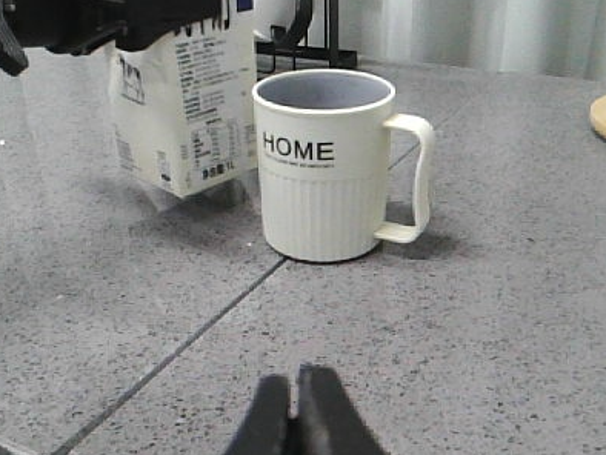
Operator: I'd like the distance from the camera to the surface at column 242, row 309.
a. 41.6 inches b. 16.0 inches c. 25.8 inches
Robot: b
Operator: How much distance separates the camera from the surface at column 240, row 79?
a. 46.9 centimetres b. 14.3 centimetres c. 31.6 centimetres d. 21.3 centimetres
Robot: a
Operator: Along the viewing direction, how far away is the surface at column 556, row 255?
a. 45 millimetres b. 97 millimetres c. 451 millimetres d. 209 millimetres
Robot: c
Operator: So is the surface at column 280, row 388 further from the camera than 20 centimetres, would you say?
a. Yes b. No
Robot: b
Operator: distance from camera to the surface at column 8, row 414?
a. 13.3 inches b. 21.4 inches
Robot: a
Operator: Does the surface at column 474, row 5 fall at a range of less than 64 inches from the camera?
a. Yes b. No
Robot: a
